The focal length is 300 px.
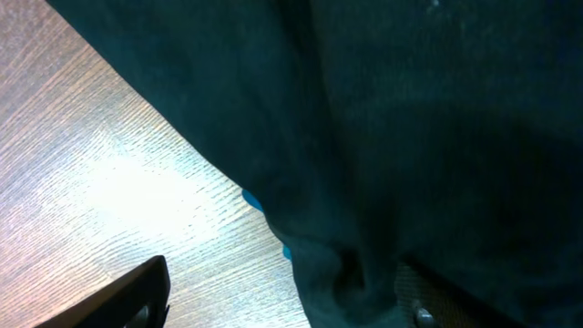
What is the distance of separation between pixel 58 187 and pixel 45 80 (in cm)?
7.6

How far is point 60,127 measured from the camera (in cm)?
20.4

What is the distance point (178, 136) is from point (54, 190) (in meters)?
0.118

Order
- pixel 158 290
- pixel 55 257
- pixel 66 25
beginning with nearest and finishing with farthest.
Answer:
1. pixel 158 290
2. pixel 66 25
3. pixel 55 257

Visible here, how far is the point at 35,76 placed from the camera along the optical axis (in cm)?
20.0

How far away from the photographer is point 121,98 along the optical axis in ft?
0.616

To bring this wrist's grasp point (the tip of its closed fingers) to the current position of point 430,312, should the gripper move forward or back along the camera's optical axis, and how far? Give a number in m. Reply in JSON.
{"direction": "back", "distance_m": 0.019}

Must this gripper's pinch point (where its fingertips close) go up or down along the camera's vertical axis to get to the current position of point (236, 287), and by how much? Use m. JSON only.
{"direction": "down", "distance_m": 0.049}

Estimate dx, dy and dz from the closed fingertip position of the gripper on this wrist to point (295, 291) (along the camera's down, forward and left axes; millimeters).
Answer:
(47, 94, -5)

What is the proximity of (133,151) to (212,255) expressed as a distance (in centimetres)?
8.7

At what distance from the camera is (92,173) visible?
207mm

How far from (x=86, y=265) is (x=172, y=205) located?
0.332ft

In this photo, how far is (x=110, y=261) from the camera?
221mm

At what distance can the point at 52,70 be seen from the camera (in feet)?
0.640

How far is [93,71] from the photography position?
18.8 centimetres

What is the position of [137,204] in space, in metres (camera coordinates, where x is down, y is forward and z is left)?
(0.029, 0.203, 0.105)

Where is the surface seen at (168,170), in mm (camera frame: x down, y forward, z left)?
(5, 191, 78)

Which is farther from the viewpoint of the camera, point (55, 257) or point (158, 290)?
point (55, 257)

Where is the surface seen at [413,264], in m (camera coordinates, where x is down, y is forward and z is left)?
(0.029, 0.085, -0.036)

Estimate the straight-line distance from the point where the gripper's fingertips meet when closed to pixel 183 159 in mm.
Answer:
119

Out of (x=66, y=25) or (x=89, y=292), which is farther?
(x=89, y=292)

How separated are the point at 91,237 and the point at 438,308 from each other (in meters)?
0.239

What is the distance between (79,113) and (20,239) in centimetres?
13.1

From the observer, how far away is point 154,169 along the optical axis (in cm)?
19.3

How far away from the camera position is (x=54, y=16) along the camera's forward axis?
0.610 ft

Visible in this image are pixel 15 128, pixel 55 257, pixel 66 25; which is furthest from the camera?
pixel 55 257
